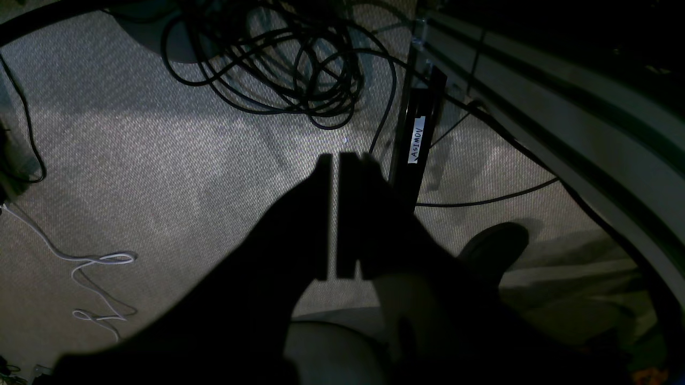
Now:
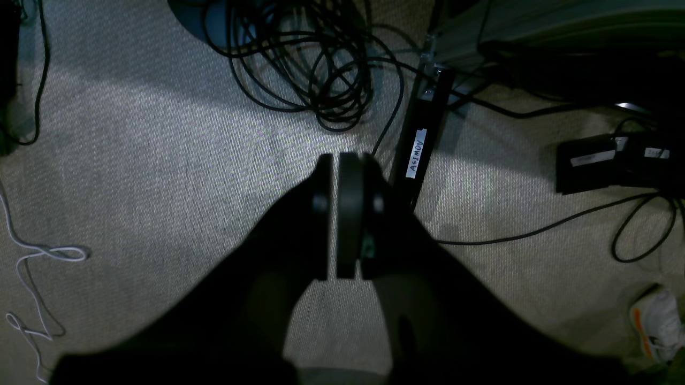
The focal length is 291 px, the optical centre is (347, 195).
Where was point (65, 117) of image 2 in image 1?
[64, 150]
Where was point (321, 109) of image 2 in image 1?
[312, 104]
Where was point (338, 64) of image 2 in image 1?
[321, 54]
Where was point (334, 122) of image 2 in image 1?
[327, 118]
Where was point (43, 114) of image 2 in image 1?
[42, 152]
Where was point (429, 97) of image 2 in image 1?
[424, 86]
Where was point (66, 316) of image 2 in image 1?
[135, 301]
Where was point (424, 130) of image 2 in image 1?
[422, 118]
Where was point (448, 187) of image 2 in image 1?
[452, 158]
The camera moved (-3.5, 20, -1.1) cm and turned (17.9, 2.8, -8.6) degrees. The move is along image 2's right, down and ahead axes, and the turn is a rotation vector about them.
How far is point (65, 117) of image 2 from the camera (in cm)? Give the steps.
Same point in image 1: (64, 150)
Lens distortion: small
With the camera's turn undone = (64, 150) rotated by (-17.9, -2.8, 8.6) degrees = (45, 197)
Disparity in y = 197 - 117 = 80 px
Pixels from centre = 197 - 195 = 2 px
Depth = (focal length * move down - pixels from centre * move ahead) / disparity = (291 * 20 - 2 * (-1.1)) / 80 = (5820 - (-2.2)) / 80 = 5822.2 / 80 = 72.8 cm
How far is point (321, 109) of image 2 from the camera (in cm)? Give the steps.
Same point in image 1: (312, 104)
Lens distortion: small
With the camera's turn undone = (312, 104) rotated by (-17.9, -2.8, 8.6) degrees = (306, 192)
Disparity in y = 192 - 109 = 83 px
Pixels from centre = 192 - 195 = -3 px
Depth = (focal length * move down - pixels from centre * move ahead) / disparity = (291 * 20 - (-3) * (-1.1)) / 83 = (5820 - 3.3) / 83 = 5816.7 / 83 = 70.1 cm
